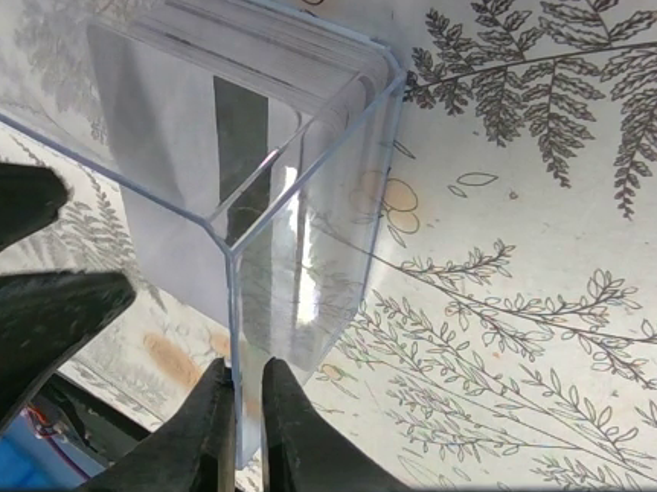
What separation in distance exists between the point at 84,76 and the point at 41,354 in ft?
0.336

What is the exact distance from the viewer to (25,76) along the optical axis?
222 mm

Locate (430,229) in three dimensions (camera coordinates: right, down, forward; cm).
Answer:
(2.5, -0.4, 16.6)

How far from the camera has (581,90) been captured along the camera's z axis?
125mm

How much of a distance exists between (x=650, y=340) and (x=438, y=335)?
0.056 meters

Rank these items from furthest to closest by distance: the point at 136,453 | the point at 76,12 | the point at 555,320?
the point at 76,12
the point at 555,320
the point at 136,453

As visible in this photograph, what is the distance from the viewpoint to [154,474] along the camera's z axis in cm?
7.9

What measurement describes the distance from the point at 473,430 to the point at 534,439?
0.020 metres

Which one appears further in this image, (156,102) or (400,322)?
(400,322)

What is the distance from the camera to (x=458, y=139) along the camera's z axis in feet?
0.476

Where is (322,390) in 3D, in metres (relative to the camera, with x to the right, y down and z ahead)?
(-0.003, 0.055, 0.250)

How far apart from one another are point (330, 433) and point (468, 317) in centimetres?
8.9

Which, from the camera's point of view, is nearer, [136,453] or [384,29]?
[136,453]

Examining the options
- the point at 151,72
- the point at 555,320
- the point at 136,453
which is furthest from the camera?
the point at 555,320

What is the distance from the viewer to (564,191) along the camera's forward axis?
14.0cm

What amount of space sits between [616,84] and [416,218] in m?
0.057

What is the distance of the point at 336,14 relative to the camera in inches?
5.56

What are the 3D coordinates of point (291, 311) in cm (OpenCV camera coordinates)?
(-0.9, 1.6, 16.0)

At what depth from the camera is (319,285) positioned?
16.6 cm

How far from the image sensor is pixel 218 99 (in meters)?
0.135

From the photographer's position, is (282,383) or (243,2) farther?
(243,2)

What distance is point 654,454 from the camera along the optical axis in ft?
0.570
